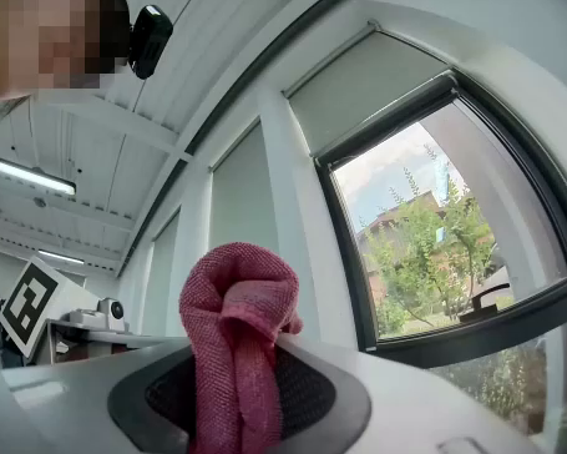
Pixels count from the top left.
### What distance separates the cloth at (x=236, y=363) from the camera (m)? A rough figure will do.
0.07 m

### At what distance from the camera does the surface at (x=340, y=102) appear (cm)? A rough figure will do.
86 cm

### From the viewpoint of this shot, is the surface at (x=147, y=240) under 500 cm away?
yes

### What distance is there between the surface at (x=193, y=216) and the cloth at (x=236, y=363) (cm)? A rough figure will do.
136 cm

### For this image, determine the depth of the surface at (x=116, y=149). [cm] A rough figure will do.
147 cm

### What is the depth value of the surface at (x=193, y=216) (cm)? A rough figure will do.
127 cm

